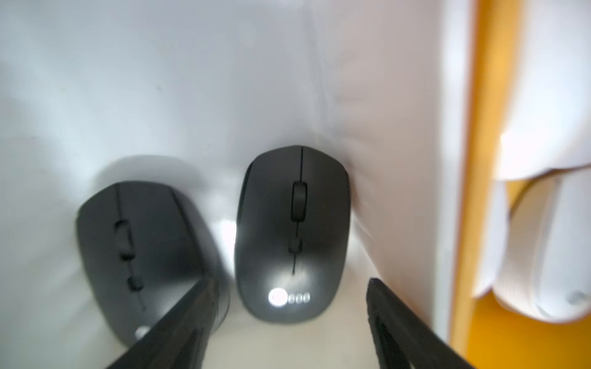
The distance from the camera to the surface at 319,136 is 4.4 inches.
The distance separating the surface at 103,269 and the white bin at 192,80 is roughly 3.8 inches.
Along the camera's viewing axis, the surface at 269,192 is 3.8 inches out.
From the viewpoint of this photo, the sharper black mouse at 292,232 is 3.8 inches away.
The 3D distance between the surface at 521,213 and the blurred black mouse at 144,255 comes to 8.6 inches.
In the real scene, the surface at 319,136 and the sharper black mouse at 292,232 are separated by 1.9 inches, point to point.
